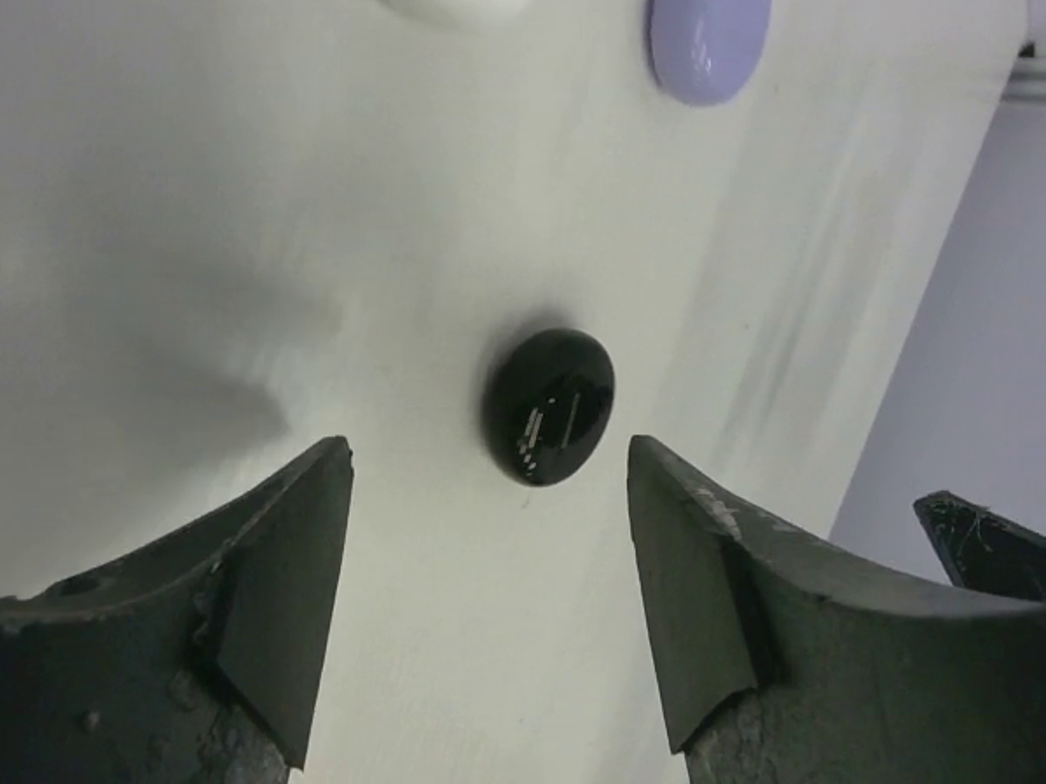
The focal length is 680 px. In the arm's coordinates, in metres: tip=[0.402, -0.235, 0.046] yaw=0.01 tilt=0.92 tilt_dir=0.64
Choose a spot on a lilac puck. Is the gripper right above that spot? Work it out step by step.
Lilac puck: pixel (709, 20)
Going straight down, the gripper lands at: (390, 405)
Offset right in the picture ≈ 0.102 m
Offset up in the picture ≈ 0.091 m
Picture right, in the arm's axes = (cos(yaw), sin(yaw)) = (cos(0.01), sin(0.01)) = (1.000, 0.010)
Picture up, in the arm's axes = (-sin(yaw), cos(yaw)) = (-0.010, 1.000)
Move = offset right × picture right + offset up × picture up = 0.102 × (1.000, 0.010) + 0.091 × (-0.010, 1.000) = (0.101, 0.092) m
Target = tip + move = (0.402, -0.235) + (0.101, 0.092) = (0.503, -0.143) m
Distance to move = √(0.101² + 0.092²) = 0.137 m
Lined up (within 0.02 m)? 0.137 ≥ 0.02, so no
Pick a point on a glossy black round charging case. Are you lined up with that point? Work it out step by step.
Glossy black round charging case: pixel (549, 405)
Going straight down, the gripper lands at: (390, 405)
Offset right in the picture ≈ 0.044 m
Offset up in the picture ≈ -0.010 m
Picture right, in the arm's axes = (cos(yaw), sin(yaw)) = (cos(0.01), sin(0.01)) = (1.000, 0.010)
Picture up, in the arm's axes = (-sin(yaw), cos(yaw)) = (-0.010, 1.000)
Move = offset right × picture right + offset up × picture up = 0.044 × (1.000, 0.010) + (-0.010) × (-0.010, 1.000) = (0.044, -0.010) m
Target = tip + move = (0.402, -0.235) + (0.044, -0.010) = (0.446, -0.245) m
Distance to move = √(0.044² + (-0.010)²) = 0.045 m
Lined up (within 0.02 m)? 0.045 ≥ 0.02, so no
